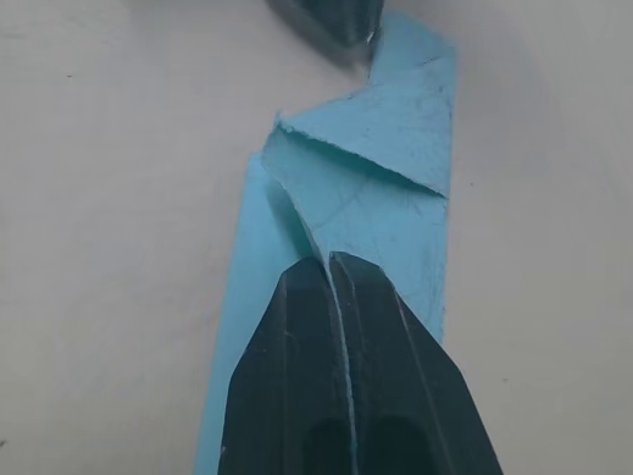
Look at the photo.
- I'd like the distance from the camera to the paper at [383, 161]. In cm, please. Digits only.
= 12.0
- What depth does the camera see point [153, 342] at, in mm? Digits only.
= 92
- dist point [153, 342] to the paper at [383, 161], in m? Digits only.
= 0.068
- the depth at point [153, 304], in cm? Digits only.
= 9.5
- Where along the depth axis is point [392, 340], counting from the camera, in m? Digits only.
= 0.070
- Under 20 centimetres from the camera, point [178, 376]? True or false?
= True.
